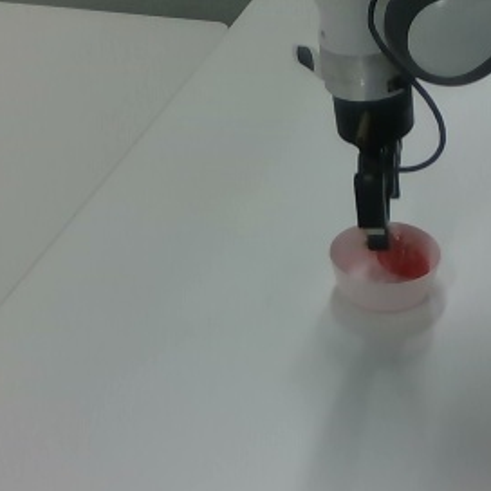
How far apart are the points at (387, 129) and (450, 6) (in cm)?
20.2
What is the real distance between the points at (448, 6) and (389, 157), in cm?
24.6
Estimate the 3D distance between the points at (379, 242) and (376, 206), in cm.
5.9
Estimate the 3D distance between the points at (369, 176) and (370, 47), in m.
0.124
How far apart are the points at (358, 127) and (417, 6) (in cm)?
19.5
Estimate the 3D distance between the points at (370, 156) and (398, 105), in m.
0.055
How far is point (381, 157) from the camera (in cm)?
103.6
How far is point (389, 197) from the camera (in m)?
1.058
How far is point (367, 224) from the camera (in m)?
1.049
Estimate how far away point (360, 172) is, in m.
1.065
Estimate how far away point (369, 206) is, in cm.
103.4
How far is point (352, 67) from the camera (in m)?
0.973
